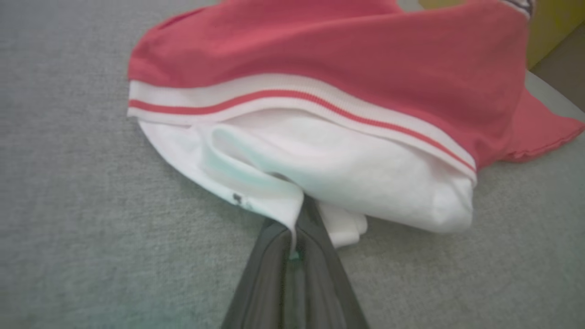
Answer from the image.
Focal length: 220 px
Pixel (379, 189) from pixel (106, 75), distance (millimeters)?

Approx. 137 mm.

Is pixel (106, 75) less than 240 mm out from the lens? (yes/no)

Yes.

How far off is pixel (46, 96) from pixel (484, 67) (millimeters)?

Approx. 195 mm.

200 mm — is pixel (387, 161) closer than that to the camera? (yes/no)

Yes.

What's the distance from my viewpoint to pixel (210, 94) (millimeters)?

Approx. 97 mm.

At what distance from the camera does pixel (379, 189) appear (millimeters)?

Approx. 81 mm.

